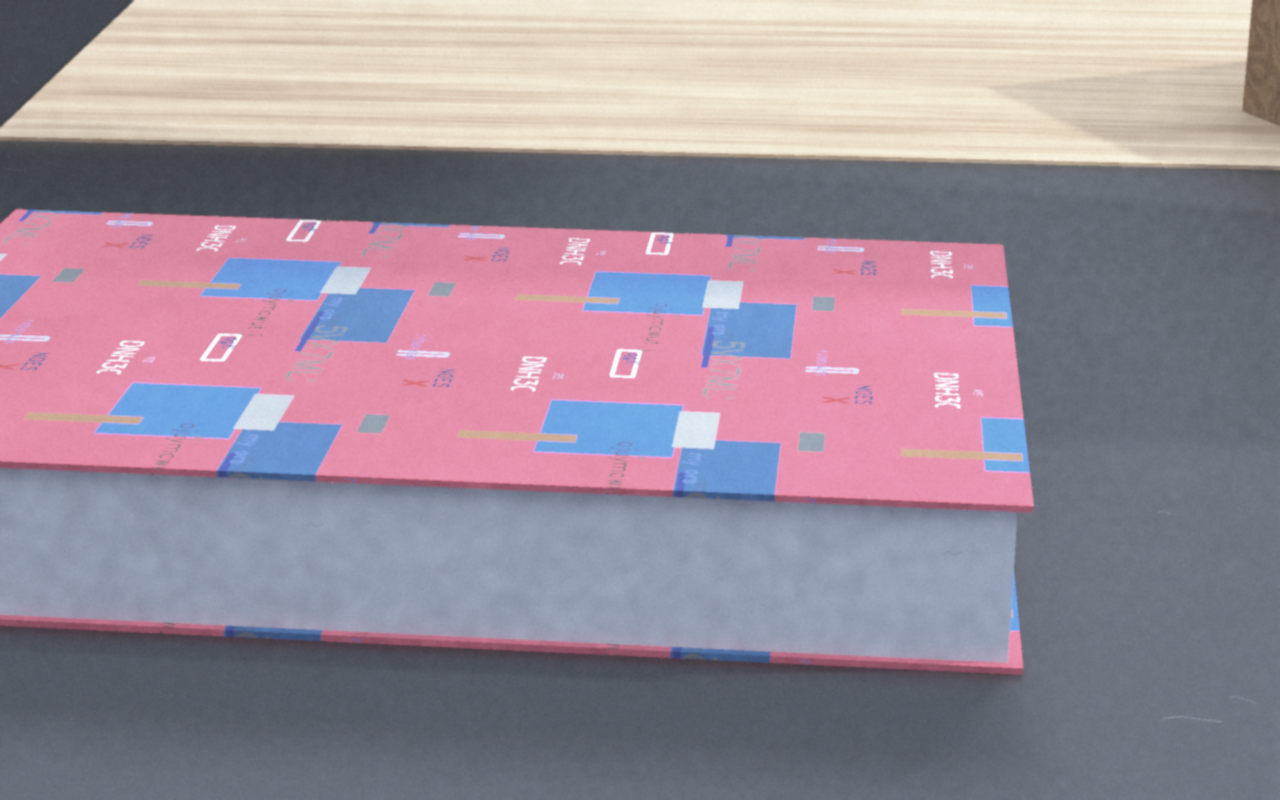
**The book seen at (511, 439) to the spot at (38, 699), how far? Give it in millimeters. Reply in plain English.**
Close to 75 mm.

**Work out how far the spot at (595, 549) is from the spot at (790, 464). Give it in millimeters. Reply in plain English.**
That's roughly 30 mm.

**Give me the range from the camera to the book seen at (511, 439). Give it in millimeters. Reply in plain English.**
The book seen at (511, 439) sits about 394 mm away.

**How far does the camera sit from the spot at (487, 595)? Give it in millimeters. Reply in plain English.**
Its depth is about 386 mm.

